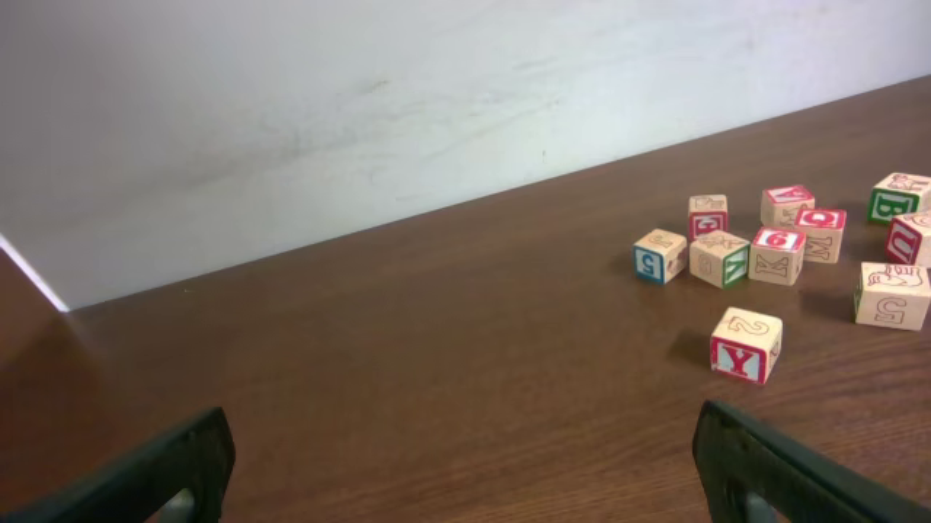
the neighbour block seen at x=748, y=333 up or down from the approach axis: down
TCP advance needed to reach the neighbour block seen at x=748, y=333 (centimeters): 16.5
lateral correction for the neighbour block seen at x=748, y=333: right
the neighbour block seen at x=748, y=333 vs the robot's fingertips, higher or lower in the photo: higher
